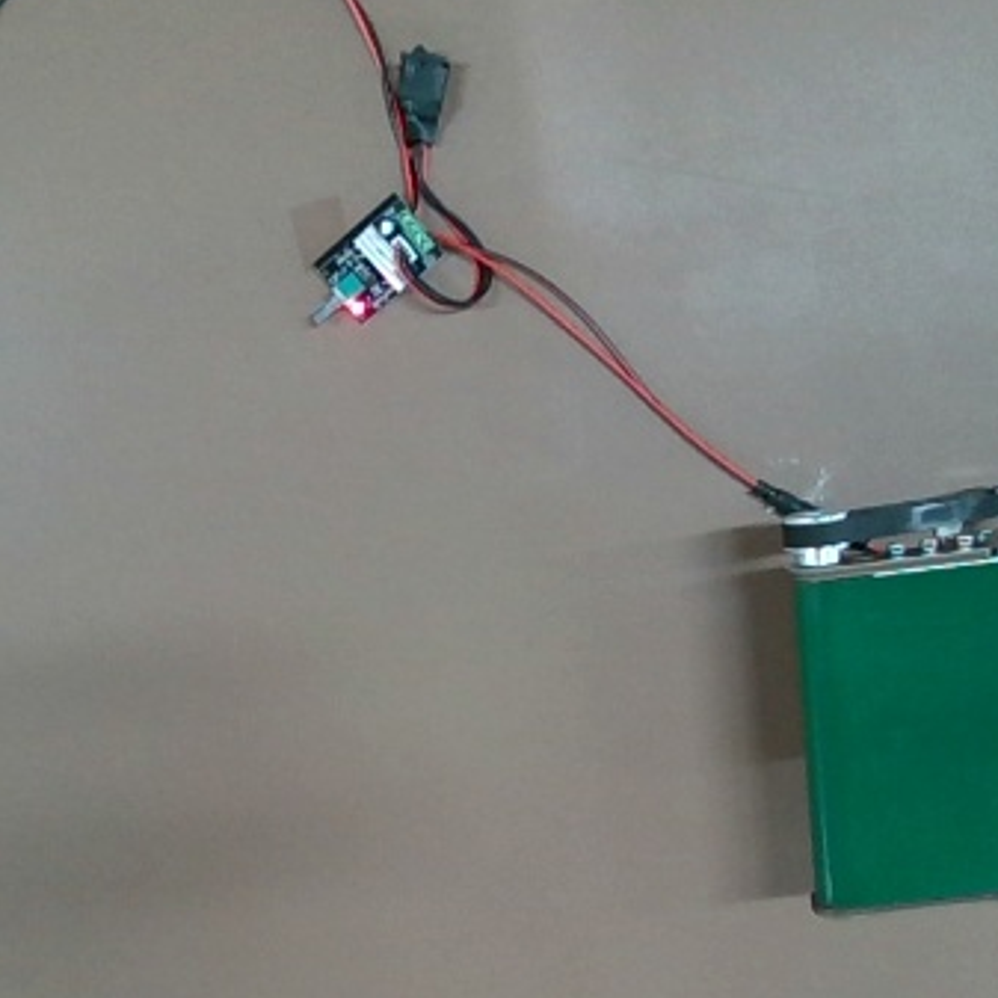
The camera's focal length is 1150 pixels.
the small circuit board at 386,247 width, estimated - 3.2 centimeters
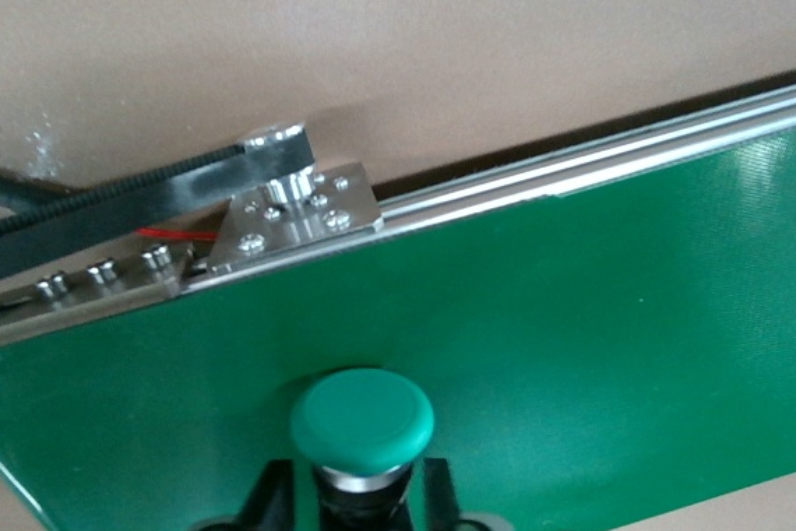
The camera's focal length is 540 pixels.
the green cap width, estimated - 3.8 centimeters
